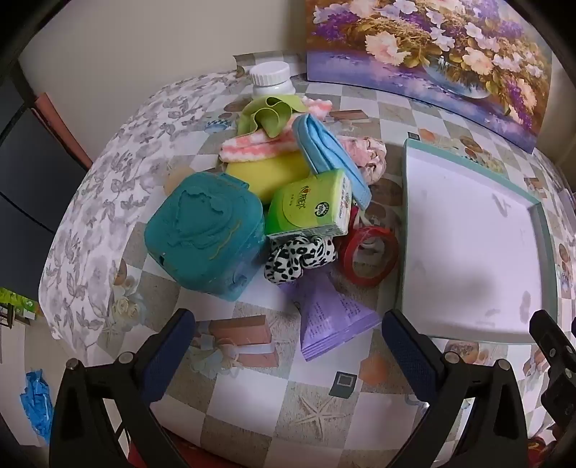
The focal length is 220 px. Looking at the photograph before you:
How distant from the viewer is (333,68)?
1.046 feet

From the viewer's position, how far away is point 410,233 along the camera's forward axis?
0.212 m

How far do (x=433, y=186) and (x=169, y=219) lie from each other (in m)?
0.295

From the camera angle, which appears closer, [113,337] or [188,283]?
[188,283]

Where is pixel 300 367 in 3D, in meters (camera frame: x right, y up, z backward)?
(0.012, -0.108, -0.177)

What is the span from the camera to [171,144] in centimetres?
32.2

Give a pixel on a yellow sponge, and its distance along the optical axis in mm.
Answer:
(266, 176), 224 mm

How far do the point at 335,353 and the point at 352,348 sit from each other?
0.055 feet

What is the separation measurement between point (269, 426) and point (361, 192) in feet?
0.743

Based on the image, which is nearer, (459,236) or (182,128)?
(459,236)

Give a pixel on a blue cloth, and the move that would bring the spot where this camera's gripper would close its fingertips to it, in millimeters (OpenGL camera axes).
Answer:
[324, 151], offset (28, 106, -21)

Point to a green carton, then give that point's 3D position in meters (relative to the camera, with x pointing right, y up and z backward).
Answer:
(306, 208), at (0.013, 0.026, -0.149)

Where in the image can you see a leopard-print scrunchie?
(298, 259)

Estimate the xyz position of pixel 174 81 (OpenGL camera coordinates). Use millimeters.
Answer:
(-348, 516, -472)

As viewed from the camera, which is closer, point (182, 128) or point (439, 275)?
point (439, 275)

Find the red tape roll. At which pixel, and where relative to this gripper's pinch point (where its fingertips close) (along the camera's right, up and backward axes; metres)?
(367, 259), offset (0.079, 0.023, -0.077)

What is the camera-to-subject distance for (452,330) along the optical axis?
6.56 inches

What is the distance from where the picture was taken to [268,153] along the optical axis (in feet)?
0.745

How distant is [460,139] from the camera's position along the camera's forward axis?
26.4 centimetres

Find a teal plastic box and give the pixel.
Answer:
(201, 241)

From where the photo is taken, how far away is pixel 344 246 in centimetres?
18.4

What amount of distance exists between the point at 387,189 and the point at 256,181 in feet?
0.503

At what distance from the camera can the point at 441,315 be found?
0.175 meters
